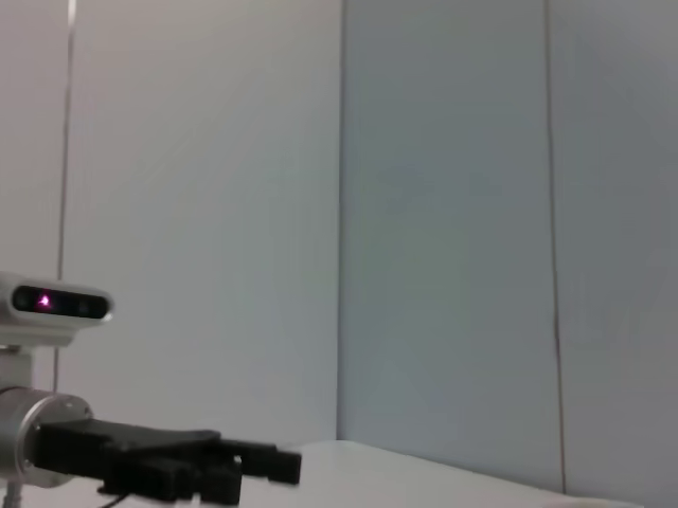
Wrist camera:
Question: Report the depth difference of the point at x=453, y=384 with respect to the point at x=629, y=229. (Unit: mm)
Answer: 168

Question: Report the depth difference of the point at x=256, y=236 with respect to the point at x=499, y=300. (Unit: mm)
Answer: 154

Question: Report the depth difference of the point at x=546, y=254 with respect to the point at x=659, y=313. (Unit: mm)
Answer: 105

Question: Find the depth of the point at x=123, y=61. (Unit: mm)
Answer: 843

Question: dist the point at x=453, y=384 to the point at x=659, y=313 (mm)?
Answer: 281

